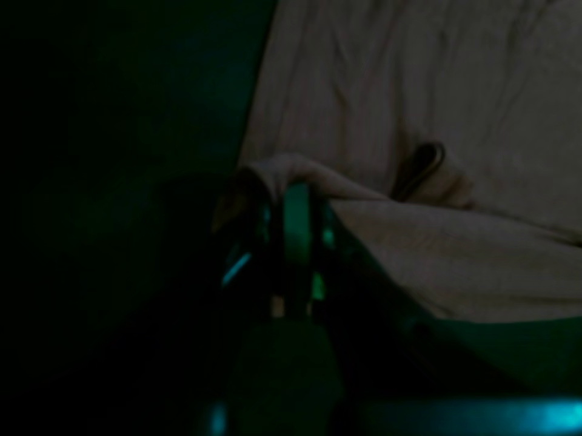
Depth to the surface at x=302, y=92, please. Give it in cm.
The surface at x=302, y=92 sits about 15.1 cm away.

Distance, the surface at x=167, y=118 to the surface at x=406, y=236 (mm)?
They're about 126 mm apart.

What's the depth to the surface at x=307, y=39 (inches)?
I'd estimate 5.9 in.

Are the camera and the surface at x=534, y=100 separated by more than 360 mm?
No.

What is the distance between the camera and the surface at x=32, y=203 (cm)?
11.9 cm from the camera.

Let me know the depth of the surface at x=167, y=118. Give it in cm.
I'd say 13.2 cm.

